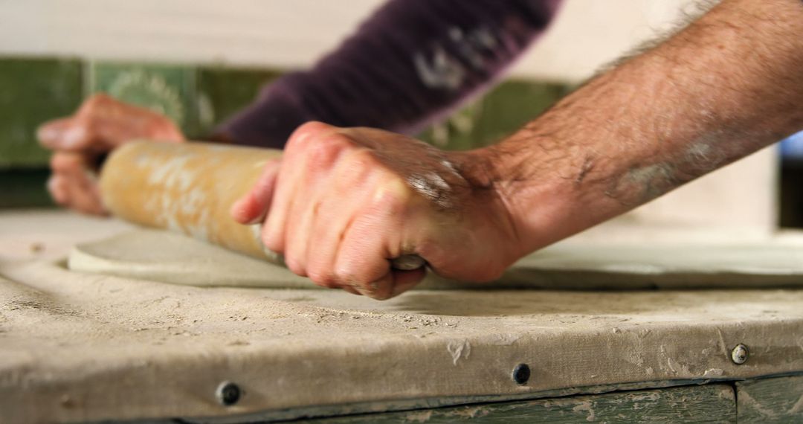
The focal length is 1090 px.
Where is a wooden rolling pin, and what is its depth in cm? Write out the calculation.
Location: (192, 192)
Edges: (102, 165), (423, 262)
Apparent size = sqrt((423 - 102)^2 + (262 - 165)^2) = 335 px
True size ≈ 16.0 cm
Depth = focal length * true size / apparent size = 1090 * 16.0 / 335 = 52.1 cm
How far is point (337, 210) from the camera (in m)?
0.39
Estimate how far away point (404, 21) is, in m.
0.73
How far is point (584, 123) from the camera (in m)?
0.41
